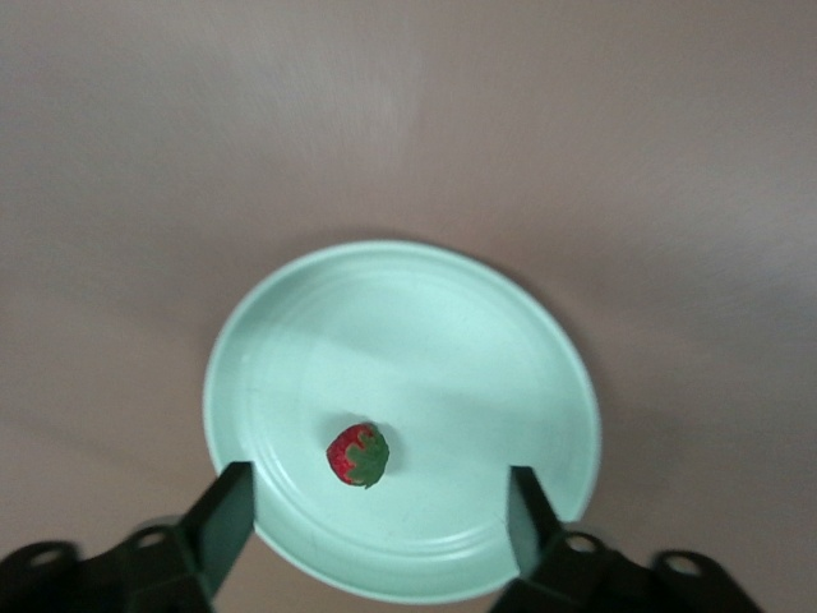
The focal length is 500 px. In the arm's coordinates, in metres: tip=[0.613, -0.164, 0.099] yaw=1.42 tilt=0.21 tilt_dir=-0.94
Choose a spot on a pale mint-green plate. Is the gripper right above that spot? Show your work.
Pale mint-green plate: at (404, 337)
Where the gripper would land: (421, 386)
Offset right in the picture ≈ -0.008 m
Offset up in the picture ≈ 0.026 m
Picture right, in the arm's axes = (cos(yaw), sin(yaw)) = (cos(1.42), sin(1.42)) = (0.150, 0.989)
Picture up, in the arm's axes = (-sin(yaw), cos(yaw)) = (-0.989, 0.150)
Move = offset right × picture right + offset up × picture up = -0.008 × (0.150, 0.989) + 0.026 × (-0.989, 0.150) = (-0.027, -0.004) m
Target = tip + move = (0.613, -0.164) + (-0.027, -0.004) = (0.586, -0.168) m
Length of the move = √((-0.027)² + (-0.004)²) = 0.027 m
Lined up (within 0.02 m)? 0.027 ≥ 0.02, so no
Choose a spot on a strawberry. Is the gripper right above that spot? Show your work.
Strawberry: at (359, 452)
Where the gripper would land: (421, 386)
Offset right in the picture ≈ -0.028 m
Offset up in the picture ≈ -0.027 m
Picture right, in the arm's axes = (cos(yaw), sin(yaw)) = (cos(1.42), sin(1.42)) = (0.150, 0.989)
Picture up, in the arm's axes = (-sin(yaw), cos(yaw)) = (-0.989, 0.150)
Move = offset right × picture right + offset up × picture up = -0.028 × (0.150, 0.989) + (-0.027) × (-0.989, 0.150) = (0.023, -0.032) m
Target = tip + move = (0.613, -0.164) + (0.023, -0.032) = (0.636, -0.196) m
Length of the move = √(0.023² + (-0.032)²) = 0.039 m
Lined up (within 0.02 m)? 0.039 ≥ 0.02, so no
